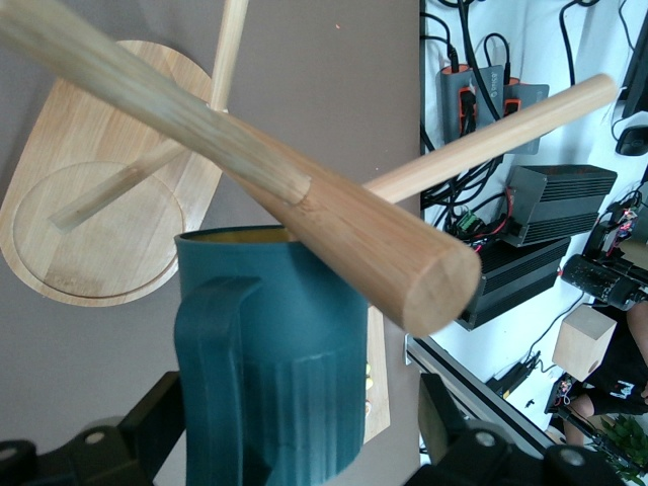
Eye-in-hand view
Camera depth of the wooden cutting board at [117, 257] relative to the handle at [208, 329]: farther.
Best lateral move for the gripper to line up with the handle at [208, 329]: left.
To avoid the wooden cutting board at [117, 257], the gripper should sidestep right.
